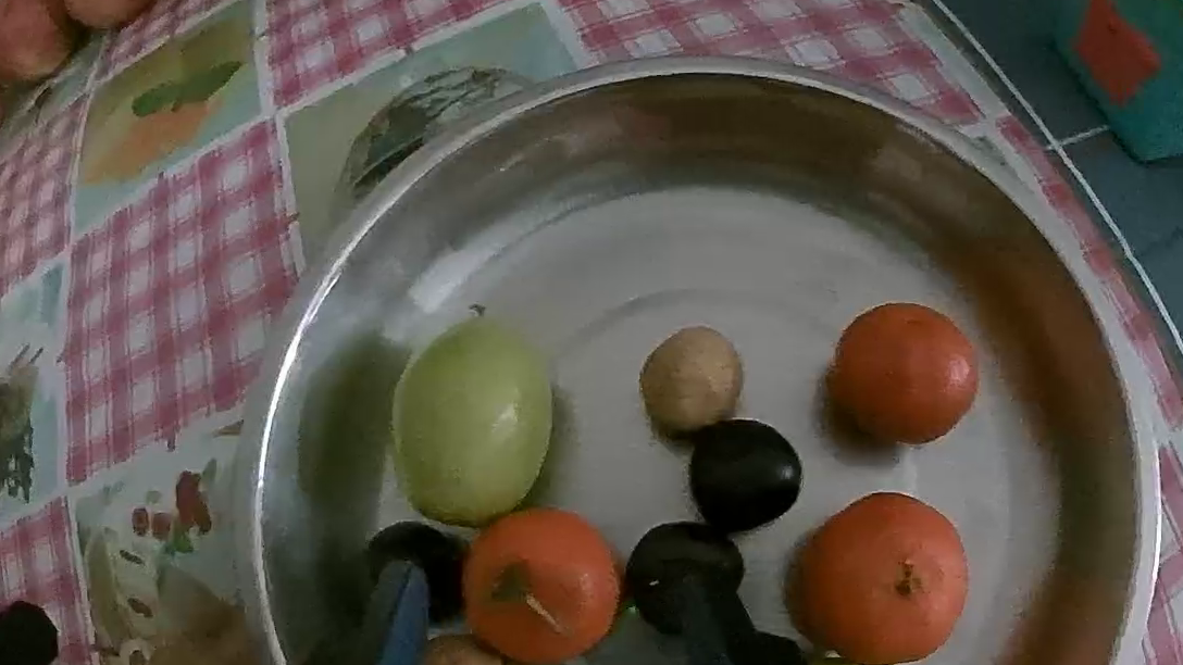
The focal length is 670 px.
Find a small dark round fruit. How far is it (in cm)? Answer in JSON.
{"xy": [743, 464], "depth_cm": 14.8}
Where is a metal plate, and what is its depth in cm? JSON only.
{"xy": [609, 209], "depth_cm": 19.2}
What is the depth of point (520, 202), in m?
0.190
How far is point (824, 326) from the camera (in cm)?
17.4
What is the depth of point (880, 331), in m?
0.143
